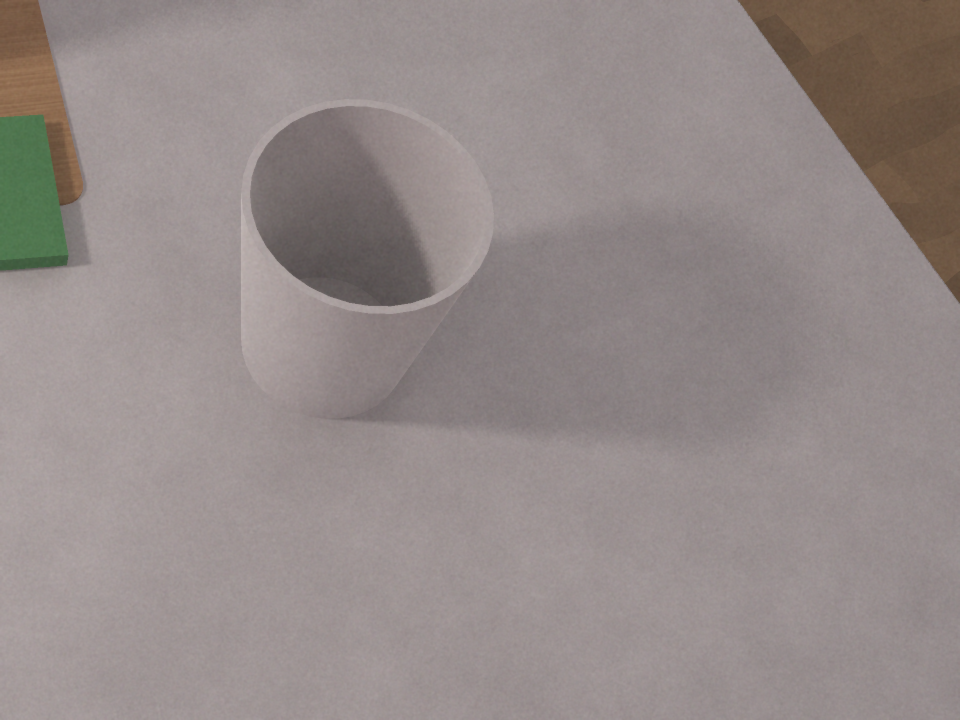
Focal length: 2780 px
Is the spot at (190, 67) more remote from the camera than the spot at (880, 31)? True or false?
false

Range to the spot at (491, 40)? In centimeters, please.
114.1

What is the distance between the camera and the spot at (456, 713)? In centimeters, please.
98.5

